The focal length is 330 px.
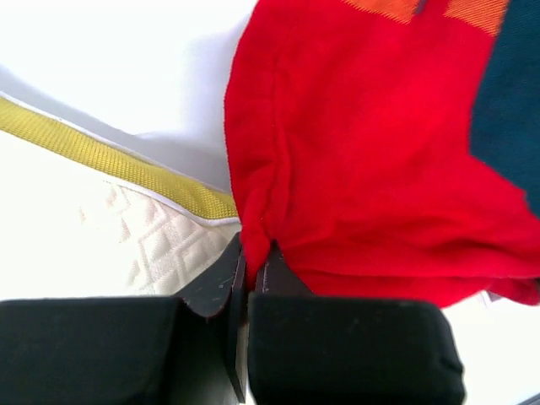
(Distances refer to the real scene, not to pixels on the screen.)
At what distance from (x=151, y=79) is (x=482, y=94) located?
202 millimetres

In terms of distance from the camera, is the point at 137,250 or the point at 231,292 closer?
the point at 231,292

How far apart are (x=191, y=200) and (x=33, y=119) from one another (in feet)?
0.29

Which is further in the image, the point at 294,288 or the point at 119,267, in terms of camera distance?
the point at 119,267

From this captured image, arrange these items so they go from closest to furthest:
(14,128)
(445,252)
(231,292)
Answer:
(231,292)
(14,128)
(445,252)

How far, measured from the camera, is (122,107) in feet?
0.62

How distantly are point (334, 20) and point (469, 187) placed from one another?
13.8 centimetres

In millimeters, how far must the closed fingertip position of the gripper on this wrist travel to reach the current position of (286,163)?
51

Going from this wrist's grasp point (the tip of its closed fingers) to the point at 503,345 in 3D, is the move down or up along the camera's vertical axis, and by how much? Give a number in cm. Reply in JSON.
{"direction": "down", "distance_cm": 14.5}

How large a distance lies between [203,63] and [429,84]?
0.14 m

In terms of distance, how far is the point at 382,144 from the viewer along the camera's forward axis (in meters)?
0.20

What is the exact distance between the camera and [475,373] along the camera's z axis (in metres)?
0.38

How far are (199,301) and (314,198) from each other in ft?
0.41

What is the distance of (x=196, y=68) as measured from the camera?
7.71 inches

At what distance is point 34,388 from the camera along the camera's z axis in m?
0.03

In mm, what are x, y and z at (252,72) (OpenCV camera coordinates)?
(-9, -68, 169)

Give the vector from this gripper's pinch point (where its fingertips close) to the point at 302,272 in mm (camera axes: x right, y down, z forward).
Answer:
(25, 23, 48)

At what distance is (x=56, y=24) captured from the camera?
16.8 cm

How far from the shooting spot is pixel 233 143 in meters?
0.17

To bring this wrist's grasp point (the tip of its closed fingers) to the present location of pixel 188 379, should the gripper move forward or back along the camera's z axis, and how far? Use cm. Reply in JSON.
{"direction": "back", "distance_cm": 10.2}

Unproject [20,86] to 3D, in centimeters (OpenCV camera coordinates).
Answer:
(-13.0, -6.2, 17.1)

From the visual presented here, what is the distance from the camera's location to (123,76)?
18.5 cm

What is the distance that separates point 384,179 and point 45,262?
0.19m

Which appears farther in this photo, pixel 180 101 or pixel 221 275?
pixel 180 101

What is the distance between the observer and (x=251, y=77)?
16.9 cm

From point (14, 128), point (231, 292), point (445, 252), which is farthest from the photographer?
point (445, 252)

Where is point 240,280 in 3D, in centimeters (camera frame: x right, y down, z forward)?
(-0.8, 2.1, 9.1)
